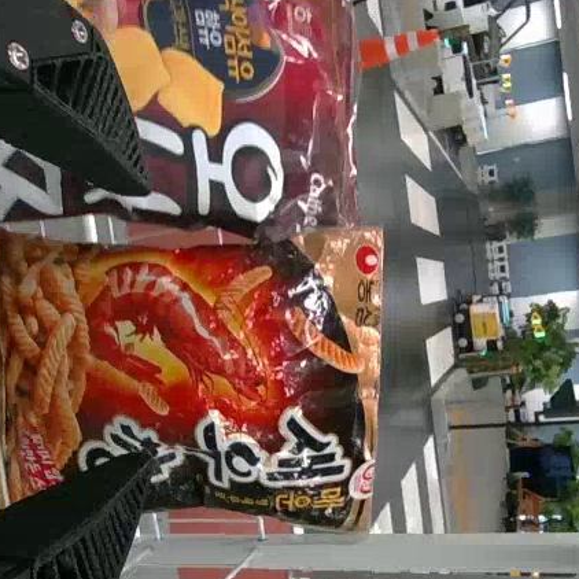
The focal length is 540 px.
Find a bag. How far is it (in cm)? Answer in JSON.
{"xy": [227, 360], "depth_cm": 25.8}
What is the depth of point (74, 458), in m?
0.264
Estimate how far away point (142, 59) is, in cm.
24.9
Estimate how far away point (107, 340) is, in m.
0.259
